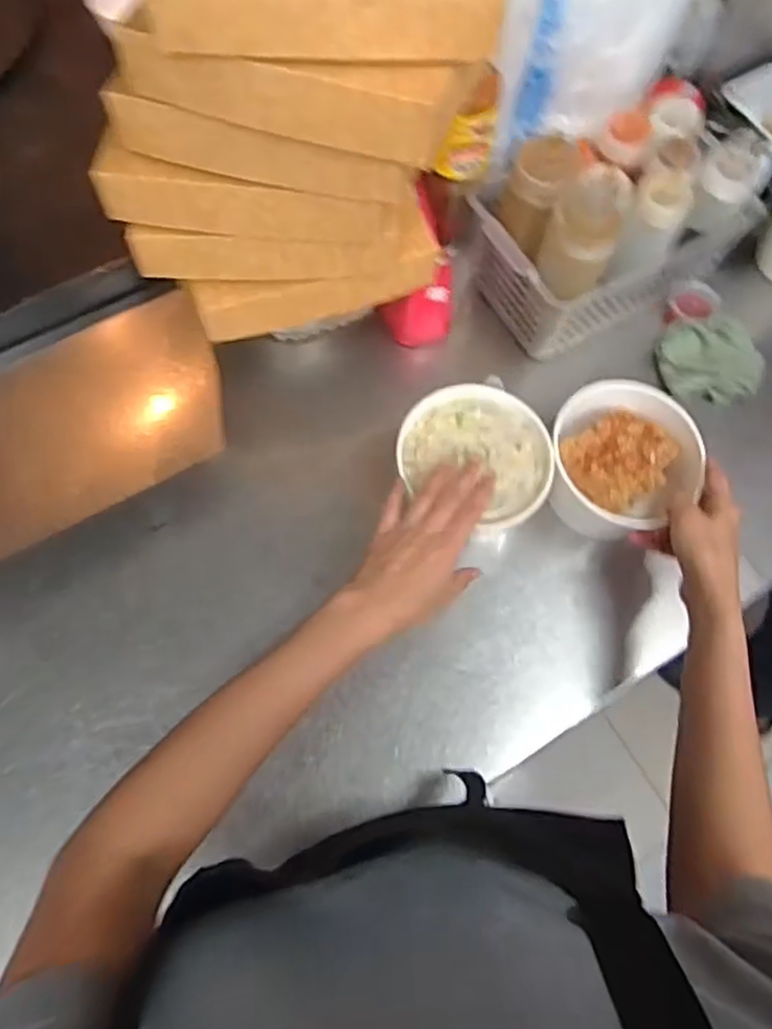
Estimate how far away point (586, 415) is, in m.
0.623
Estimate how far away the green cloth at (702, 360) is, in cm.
73.4
